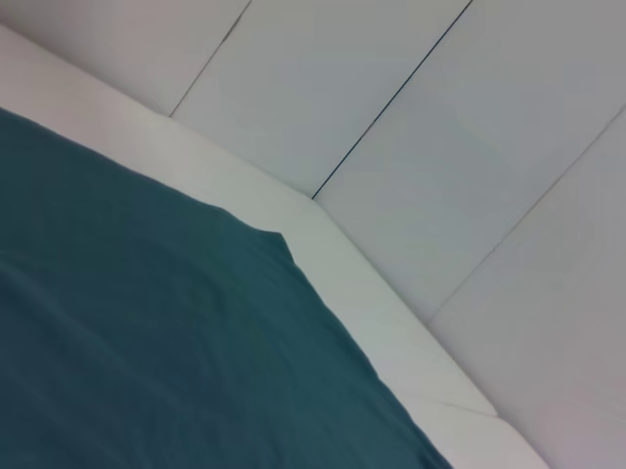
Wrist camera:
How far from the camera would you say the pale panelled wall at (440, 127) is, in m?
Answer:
about 1.130 m
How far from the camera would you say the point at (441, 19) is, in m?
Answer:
about 1.149 m
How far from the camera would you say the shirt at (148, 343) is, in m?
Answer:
about 0.410 m
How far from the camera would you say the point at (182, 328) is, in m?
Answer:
about 0.457 m
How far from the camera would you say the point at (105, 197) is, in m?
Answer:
about 0.558 m
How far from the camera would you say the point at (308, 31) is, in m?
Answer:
about 1.026 m
